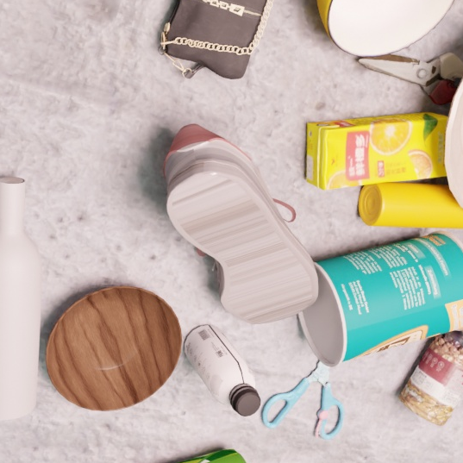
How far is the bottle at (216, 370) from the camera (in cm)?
70.0
